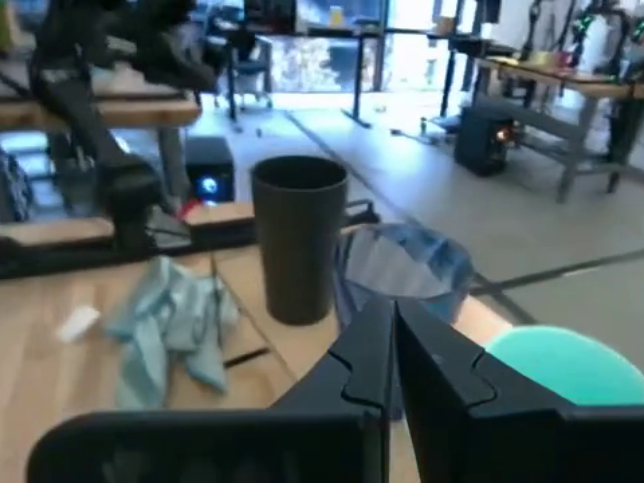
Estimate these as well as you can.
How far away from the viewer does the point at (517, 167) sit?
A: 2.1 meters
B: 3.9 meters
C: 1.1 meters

B: 3.9 meters

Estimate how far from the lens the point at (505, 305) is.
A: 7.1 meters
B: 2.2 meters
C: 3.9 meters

B: 2.2 meters

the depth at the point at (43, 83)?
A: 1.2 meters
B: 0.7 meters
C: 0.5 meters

B: 0.7 meters

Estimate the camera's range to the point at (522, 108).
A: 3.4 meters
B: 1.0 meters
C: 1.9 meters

A: 3.4 meters

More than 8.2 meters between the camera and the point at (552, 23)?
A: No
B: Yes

A: No

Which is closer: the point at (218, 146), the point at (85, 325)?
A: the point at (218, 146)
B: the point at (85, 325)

B: the point at (85, 325)

